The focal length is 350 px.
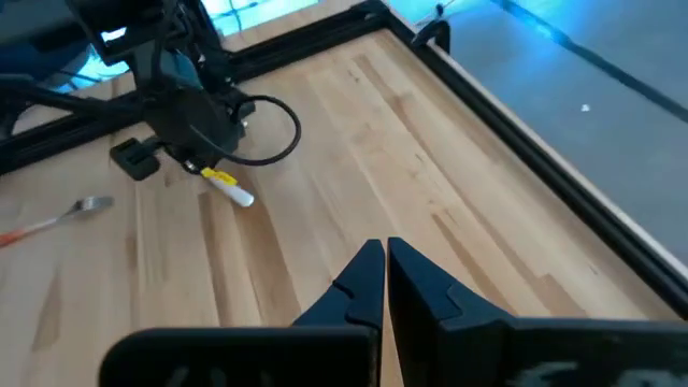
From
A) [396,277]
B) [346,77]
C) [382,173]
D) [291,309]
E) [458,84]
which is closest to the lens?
[396,277]

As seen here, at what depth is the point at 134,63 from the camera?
30.9 centimetres

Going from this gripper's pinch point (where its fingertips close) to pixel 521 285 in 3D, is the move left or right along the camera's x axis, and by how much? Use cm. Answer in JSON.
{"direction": "right", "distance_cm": 16.3}

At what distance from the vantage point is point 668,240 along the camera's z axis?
1.238m

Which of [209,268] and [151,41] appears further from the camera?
[209,268]

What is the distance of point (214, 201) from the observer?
0.478 meters

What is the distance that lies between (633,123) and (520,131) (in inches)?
59.76

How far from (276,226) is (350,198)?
10.0 cm

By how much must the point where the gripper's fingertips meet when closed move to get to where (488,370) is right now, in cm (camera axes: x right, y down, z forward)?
(0.6, 0.3, -6.6)

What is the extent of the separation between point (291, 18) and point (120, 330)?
2.071 ft

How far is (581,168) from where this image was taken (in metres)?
1.451

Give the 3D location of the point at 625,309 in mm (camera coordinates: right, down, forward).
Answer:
(258, 107, 325)

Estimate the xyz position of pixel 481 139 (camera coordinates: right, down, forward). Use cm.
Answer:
(17.6, -7.5, 47.0)

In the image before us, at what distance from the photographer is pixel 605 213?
365 millimetres

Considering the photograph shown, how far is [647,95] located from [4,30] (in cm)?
230.9

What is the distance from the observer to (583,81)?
5.667ft

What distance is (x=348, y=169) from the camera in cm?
47.5

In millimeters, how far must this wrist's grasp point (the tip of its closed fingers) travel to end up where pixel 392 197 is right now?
332

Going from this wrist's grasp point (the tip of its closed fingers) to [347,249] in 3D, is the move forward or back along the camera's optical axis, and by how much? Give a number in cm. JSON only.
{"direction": "forward", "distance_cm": 29.6}

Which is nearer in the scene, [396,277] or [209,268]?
[396,277]

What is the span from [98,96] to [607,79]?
6.829 ft

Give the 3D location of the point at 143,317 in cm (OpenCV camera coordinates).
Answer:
(-23.6, 14.0, 39.4)

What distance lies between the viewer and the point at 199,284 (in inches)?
16.06

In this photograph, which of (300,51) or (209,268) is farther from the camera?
(300,51)

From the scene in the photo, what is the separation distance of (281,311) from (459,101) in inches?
15.07

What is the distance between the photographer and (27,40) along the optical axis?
75.9cm

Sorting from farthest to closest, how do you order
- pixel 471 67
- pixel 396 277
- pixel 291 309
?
pixel 471 67 > pixel 291 309 > pixel 396 277
